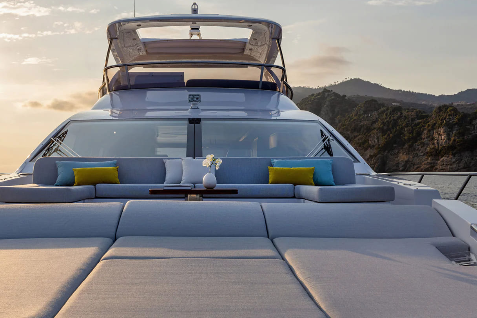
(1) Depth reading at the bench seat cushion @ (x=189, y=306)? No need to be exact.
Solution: Its depth is about 239 cm.
